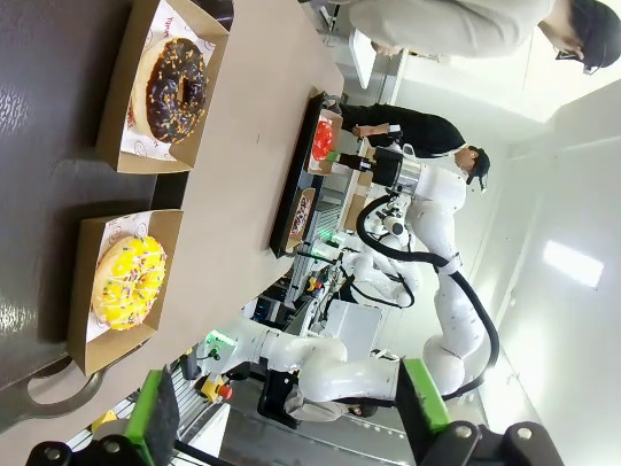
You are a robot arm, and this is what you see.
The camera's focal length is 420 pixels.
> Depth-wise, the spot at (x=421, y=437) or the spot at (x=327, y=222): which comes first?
Weighing the spot at (x=421, y=437) against the spot at (x=327, y=222) for camera distance, the nearer is the spot at (x=421, y=437).
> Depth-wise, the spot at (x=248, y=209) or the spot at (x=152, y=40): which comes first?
Weighing the spot at (x=248, y=209) against the spot at (x=152, y=40) for camera distance, the nearer is the spot at (x=152, y=40).
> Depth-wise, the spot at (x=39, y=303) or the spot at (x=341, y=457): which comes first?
Weighing the spot at (x=39, y=303) against the spot at (x=341, y=457) for camera distance, the nearer is the spot at (x=39, y=303).
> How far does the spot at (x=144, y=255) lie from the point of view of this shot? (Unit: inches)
The camera's distance to the spot at (x=144, y=255) comes out to 14.3 inches.
